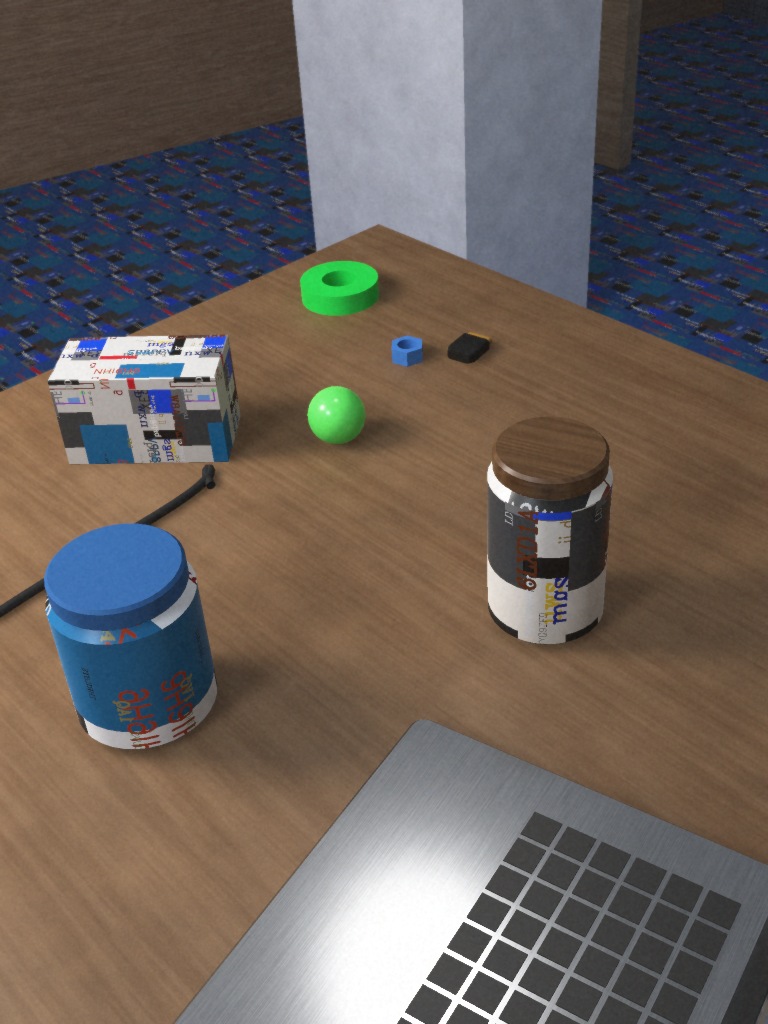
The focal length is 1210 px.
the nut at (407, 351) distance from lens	101.9 cm
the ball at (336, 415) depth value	90.9 cm
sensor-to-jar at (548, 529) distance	69.0 cm
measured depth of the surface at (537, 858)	61.3 cm
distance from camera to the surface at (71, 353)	92.1 cm
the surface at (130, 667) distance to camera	65.7 cm
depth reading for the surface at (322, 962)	57.5 cm
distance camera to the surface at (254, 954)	58.0 cm
